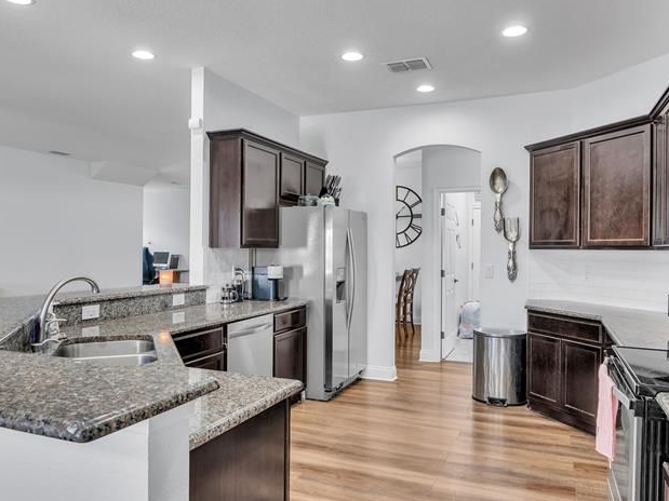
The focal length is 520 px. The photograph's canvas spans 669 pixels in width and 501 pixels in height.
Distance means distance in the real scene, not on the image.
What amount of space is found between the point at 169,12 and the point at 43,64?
151cm

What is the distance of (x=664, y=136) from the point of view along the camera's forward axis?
323cm

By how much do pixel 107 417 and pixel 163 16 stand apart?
9.53 feet

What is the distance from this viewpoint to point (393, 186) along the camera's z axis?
521 centimetres

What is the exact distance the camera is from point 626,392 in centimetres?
167

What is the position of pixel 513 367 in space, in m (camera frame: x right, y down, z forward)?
(1.48, 0.96, 4.25)

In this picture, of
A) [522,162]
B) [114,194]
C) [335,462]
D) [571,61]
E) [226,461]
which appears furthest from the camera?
[114,194]

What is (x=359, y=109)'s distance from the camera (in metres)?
5.25

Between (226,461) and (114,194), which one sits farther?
(114,194)

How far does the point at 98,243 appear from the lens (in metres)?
8.04

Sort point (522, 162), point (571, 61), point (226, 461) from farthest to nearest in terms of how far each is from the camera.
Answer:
point (522, 162) > point (571, 61) > point (226, 461)

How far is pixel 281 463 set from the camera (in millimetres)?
1573

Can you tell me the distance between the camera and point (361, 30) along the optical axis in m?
3.31

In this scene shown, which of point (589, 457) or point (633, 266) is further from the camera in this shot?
point (633, 266)

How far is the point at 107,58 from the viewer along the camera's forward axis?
381cm

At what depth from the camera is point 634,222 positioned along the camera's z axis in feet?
11.6

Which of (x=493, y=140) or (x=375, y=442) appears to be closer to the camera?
(x=375, y=442)

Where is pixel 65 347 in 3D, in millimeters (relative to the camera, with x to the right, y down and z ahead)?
(-1218, 438, 2347)

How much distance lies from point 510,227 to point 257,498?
152 inches

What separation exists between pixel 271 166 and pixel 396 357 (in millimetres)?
2865

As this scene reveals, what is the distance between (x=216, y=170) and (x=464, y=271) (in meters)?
4.82

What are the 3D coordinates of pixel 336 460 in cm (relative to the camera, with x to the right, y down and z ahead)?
(1, 129, 316)

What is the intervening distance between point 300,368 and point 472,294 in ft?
14.5
